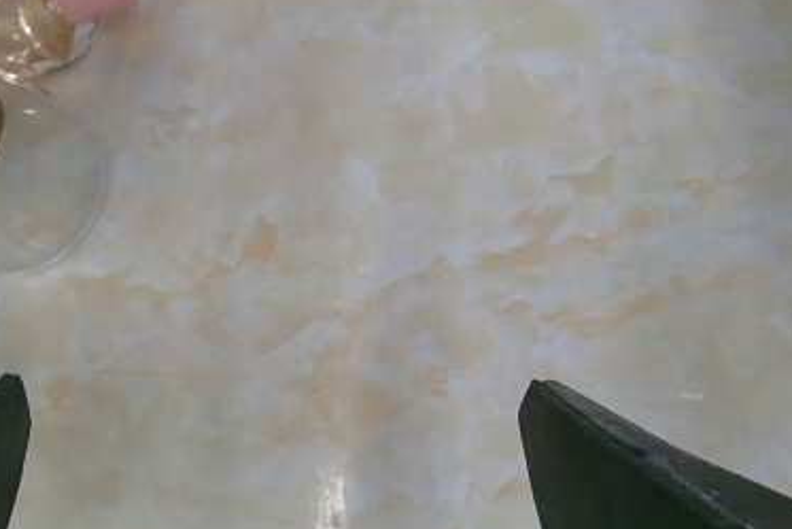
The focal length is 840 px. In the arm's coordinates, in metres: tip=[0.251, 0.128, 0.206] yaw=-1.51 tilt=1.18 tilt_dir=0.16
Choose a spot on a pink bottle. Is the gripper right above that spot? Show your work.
Pink bottle: pixel (28, 3)
Spot straight below the gripper: (394, 474)
Error right in the picture ≈ -0.150 m
Error up in the picture ≈ 0.203 m
Picture right, in the arm's axes = (cos(yaw), sin(yaw)) = (cos(-1.51), sin(-1.51)) = (0.061, -0.998)
Picture up, in the arm's axes = (-sin(yaw), cos(yaw)) = (0.998, 0.061)
Move = error right · picture right + error up · picture up = -0.150 · (0.061, -0.998) + 0.203 · (0.998, 0.061) = (0.193, 0.162) m
Target = tip + move = (0.251, 0.128) + (0.193, 0.162) = (0.444, 0.290) m
Length of the move = √(0.193² + 0.162²) = 0.252 m
Lined up (within 0.02 m)? 0.252 ≥ 0.02, so no
